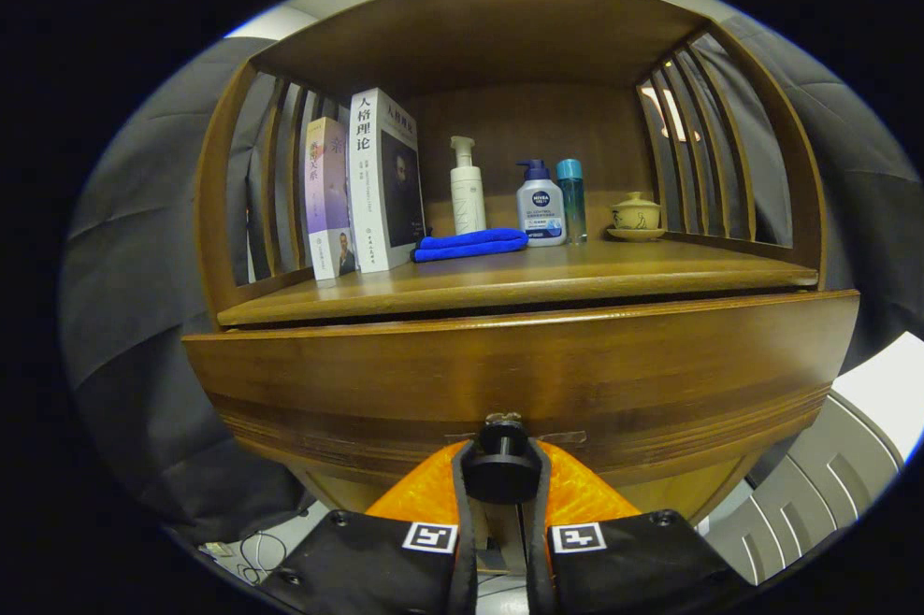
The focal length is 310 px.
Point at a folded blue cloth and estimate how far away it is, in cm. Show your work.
Position in the image: (470, 245)
Edges: (413, 250), (528, 237)
Apparent size = √((528 - 413)² + (250 - 237)²) = 116 px
Physical size ≈ 13.9 cm
Depth = focal length · physical size / apparent size = 310 · 13.9 / 116 = 37.1 cm
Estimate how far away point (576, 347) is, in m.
0.149
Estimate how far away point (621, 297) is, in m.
0.171
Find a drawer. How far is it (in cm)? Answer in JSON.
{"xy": [519, 376], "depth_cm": 15.5}
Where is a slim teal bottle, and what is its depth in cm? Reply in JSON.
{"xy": [570, 198], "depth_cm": 38.9}
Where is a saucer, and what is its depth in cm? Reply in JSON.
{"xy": [637, 235], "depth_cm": 39.1}
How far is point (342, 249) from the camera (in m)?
0.328
